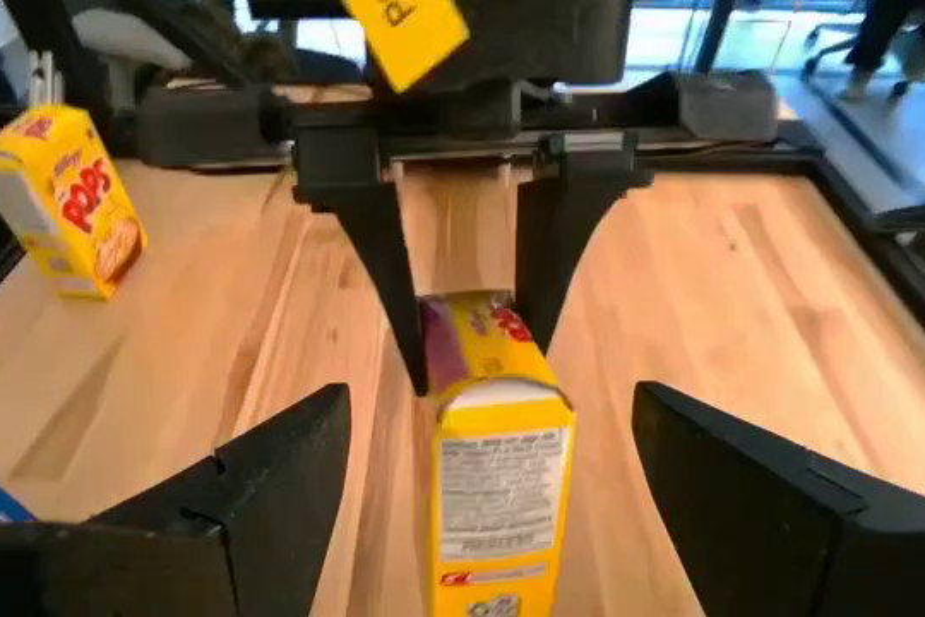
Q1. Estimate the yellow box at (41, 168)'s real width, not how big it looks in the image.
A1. About 81 mm

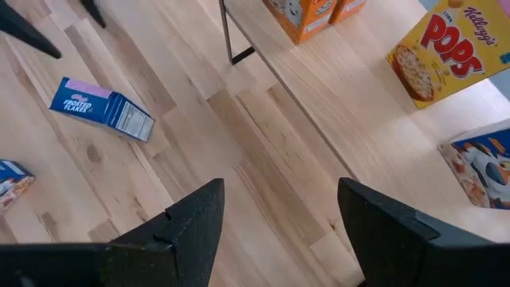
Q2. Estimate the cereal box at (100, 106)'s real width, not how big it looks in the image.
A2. About 41 mm

